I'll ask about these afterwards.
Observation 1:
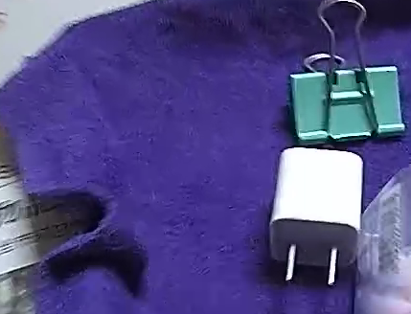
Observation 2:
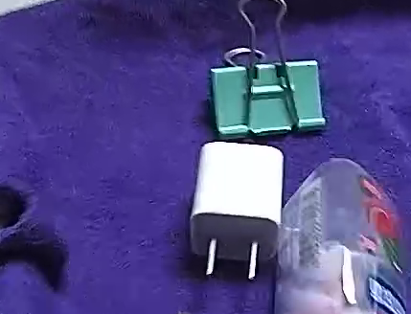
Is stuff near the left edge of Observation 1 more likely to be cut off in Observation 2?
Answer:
Yes
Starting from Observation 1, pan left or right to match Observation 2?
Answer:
Right
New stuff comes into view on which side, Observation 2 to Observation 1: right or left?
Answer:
Left
